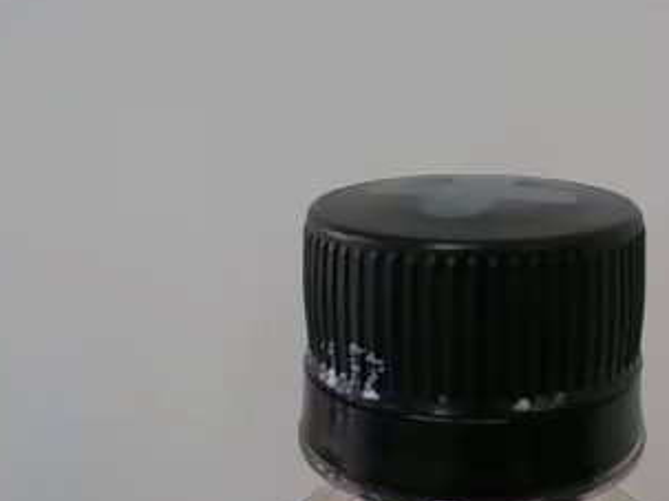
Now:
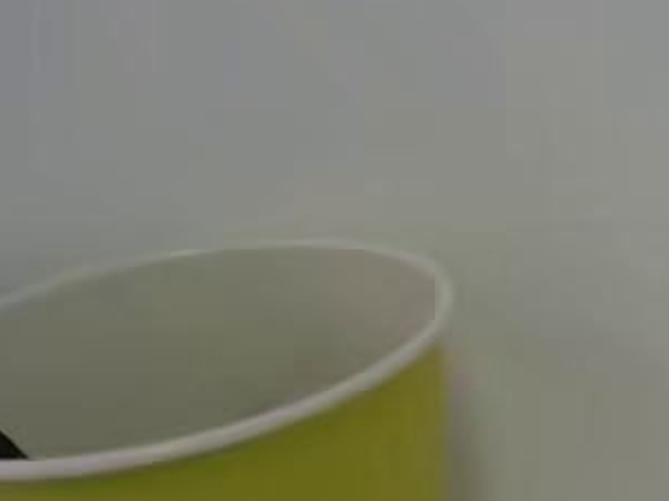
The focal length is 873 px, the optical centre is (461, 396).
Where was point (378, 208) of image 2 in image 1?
out of view
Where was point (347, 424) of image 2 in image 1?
out of view
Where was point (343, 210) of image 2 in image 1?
out of view
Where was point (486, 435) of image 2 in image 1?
out of view
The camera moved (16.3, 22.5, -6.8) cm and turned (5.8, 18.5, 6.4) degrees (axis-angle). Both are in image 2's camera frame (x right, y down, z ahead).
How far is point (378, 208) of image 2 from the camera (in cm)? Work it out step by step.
In image 1: out of view, so can't triangulate
Depth ~ 39.8 cm
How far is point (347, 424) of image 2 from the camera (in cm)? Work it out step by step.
In image 1: out of view, so can't triangulate
Depth ~ 25.8 cm
